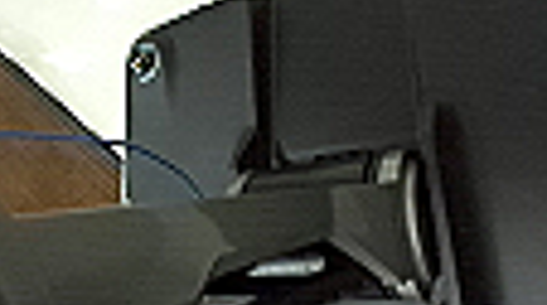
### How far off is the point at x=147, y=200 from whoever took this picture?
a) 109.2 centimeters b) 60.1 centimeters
b

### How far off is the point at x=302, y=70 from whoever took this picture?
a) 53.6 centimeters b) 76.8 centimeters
a

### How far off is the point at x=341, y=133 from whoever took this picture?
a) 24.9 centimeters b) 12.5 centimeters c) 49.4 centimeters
c

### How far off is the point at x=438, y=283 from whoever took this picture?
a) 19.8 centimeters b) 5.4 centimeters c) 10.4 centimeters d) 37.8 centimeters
d

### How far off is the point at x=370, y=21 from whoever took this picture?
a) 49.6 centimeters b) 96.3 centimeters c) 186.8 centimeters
a

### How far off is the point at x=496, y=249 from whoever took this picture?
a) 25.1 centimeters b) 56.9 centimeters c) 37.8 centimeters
c

